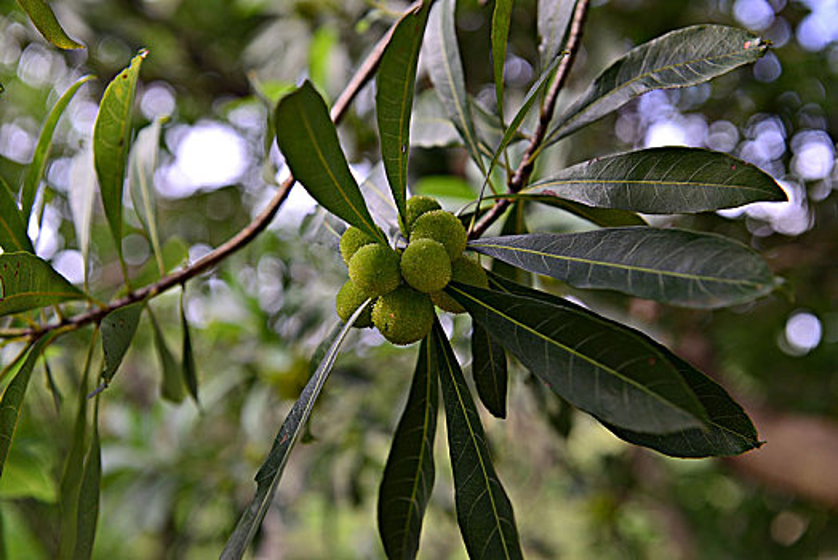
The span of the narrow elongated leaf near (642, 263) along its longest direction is 3.0 in.
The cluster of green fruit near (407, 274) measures 1.4 in across.
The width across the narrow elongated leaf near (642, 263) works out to 0.7 in.
